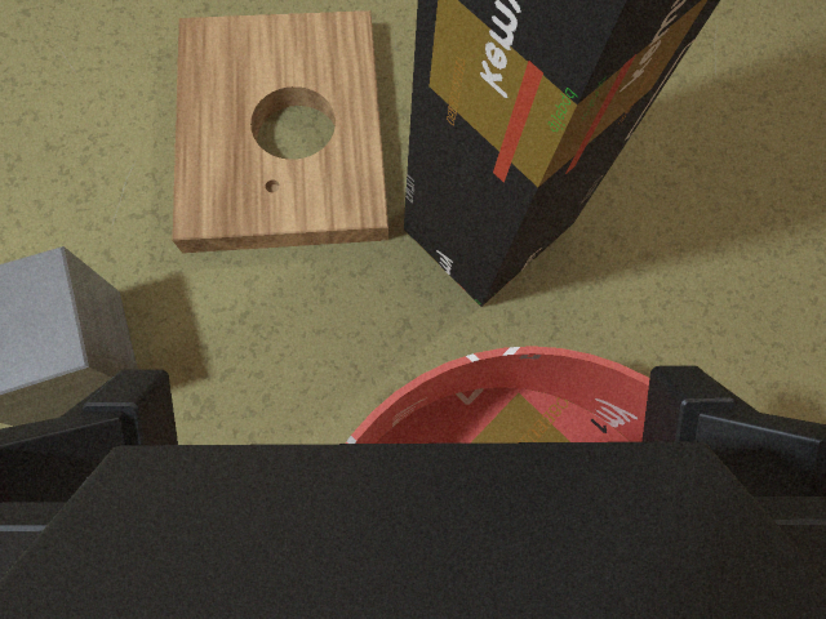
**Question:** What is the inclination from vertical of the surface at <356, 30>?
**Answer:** 90 deg.

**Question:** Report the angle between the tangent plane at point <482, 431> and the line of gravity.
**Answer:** 90 deg.

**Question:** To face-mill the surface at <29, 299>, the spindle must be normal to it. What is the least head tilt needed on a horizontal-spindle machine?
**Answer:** 90 deg.

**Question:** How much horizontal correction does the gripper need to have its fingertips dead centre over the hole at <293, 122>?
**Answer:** 125 millimeters.

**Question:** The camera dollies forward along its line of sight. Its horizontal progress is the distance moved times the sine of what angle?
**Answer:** 18 deg.

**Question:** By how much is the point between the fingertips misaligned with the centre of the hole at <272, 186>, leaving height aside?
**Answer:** 103 millimeters.

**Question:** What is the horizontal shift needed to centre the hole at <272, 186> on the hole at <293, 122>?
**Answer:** 27 millimeters.

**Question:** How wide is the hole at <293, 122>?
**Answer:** 31 millimeters.

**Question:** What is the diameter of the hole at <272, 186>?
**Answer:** 5 millimeters.

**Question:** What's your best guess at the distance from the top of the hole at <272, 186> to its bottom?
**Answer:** 3 millimeters.

